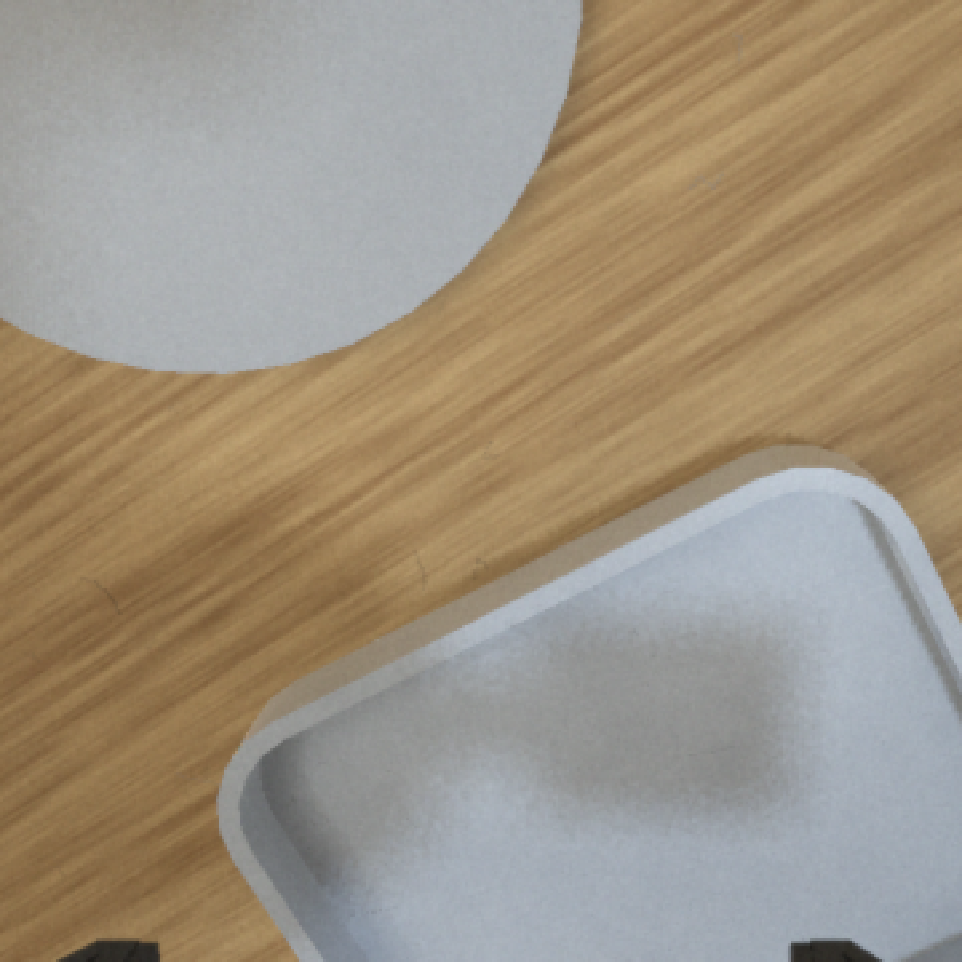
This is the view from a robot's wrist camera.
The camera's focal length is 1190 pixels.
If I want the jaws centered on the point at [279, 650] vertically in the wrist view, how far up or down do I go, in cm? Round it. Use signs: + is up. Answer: +1
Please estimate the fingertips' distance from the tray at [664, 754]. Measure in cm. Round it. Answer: 6
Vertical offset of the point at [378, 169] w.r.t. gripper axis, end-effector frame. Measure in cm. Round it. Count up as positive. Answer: +8
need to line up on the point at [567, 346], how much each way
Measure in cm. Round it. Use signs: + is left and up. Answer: -1, +5
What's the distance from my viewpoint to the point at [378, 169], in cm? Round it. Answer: 16
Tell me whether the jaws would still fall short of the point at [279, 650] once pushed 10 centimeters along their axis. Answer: no
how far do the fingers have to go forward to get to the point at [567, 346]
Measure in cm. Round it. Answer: 6
